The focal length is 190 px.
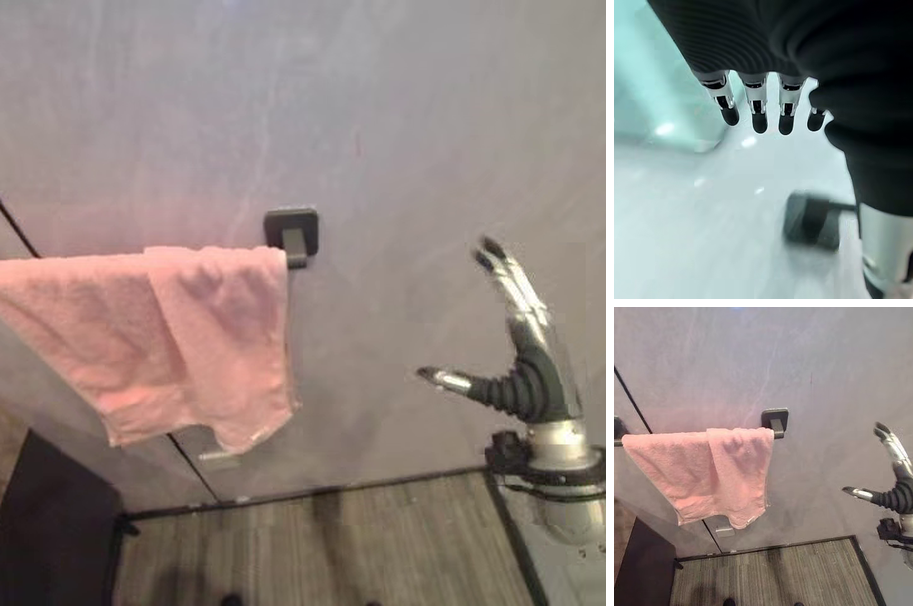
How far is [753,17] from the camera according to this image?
0.217ft

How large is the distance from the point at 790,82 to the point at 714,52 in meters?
0.060

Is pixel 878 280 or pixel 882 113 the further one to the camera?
pixel 878 280

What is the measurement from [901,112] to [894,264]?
65 millimetres

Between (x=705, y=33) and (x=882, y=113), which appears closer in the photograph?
(x=882, y=113)

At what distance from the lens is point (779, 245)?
9.33 inches

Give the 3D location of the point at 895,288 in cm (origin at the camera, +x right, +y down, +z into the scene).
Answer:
(5.8, 6.1, 7.8)

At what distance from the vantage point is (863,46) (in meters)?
0.049

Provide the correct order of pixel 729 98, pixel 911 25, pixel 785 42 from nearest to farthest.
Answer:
1. pixel 911 25
2. pixel 785 42
3. pixel 729 98

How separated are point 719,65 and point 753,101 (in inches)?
3.14

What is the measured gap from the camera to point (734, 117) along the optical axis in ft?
0.610

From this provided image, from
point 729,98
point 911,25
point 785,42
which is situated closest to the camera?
point 911,25

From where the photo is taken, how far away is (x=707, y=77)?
0.120 metres

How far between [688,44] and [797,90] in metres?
0.085

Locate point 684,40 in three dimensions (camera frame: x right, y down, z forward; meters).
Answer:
(-0.032, -0.045, 0.086)

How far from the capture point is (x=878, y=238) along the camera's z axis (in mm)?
75

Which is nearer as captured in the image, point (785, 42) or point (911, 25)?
point (911, 25)

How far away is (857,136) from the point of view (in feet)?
0.201

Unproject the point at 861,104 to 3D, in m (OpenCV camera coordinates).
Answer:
(0.028, -0.013, 0.054)

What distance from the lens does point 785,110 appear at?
0.174 m

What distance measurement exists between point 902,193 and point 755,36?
0.242 feet

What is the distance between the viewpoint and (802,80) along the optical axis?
0.432 ft
